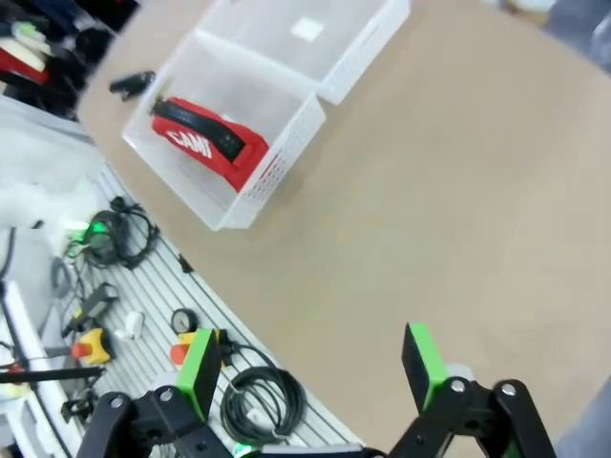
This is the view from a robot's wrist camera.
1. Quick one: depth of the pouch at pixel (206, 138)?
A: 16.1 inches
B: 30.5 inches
A
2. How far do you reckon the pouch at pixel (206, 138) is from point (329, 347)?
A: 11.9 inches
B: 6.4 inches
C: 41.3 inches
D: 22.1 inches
A
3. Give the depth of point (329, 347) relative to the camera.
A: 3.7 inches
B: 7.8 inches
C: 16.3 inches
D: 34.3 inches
C
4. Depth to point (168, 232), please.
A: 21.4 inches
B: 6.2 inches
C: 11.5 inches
A
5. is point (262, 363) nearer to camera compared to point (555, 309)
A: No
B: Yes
A
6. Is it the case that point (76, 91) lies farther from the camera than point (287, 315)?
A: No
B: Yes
B
